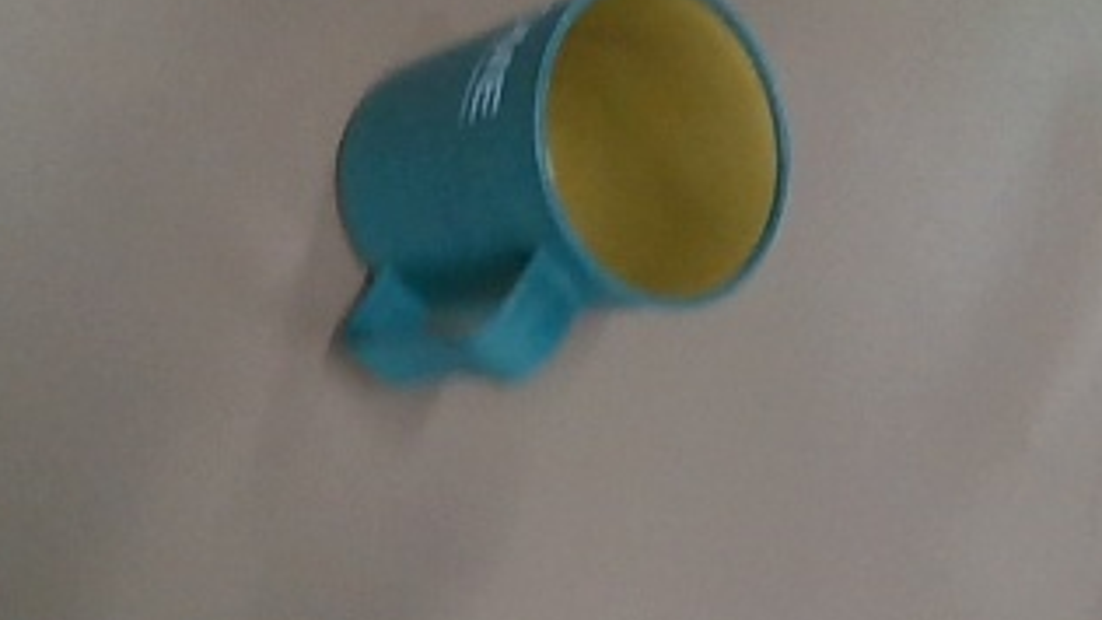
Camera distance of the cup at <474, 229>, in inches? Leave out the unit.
12.7
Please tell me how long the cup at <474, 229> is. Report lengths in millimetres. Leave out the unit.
116
